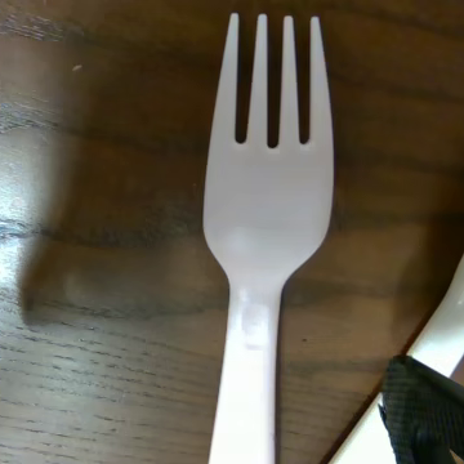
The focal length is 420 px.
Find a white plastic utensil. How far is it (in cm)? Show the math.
Location: (268, 188)
Edge pixels: (206, 238), (319, 243)
Size in the image = √((319 − 206)² + (243 − 238)²) = 113 px
Actual size ≈ 2.4 cm
Depth = focal length × actual size / size in the image = 420 × 2.4 / 113 = 8.9 cm
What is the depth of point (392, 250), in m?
0.100
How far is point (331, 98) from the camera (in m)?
0.086
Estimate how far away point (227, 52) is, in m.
0.082
